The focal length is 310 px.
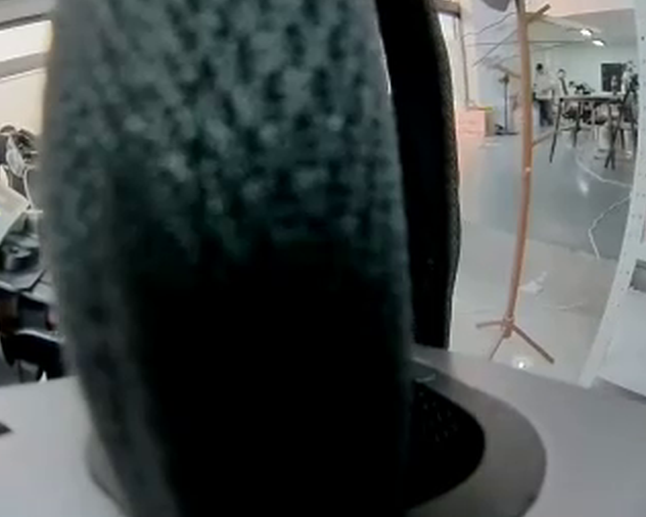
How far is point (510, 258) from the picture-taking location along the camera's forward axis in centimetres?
168.7

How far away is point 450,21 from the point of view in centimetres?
469.0

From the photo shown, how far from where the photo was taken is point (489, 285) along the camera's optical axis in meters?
1.69

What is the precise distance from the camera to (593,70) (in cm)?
339.9

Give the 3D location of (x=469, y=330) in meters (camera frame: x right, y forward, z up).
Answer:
(0.701, 1.430, -0.365)

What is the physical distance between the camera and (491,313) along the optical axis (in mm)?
1492

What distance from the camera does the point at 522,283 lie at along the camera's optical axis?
5.440 feet

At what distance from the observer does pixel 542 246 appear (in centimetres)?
149.4

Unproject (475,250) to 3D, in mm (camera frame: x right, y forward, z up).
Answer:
(979, 1873, 26)

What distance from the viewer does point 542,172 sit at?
2.54m
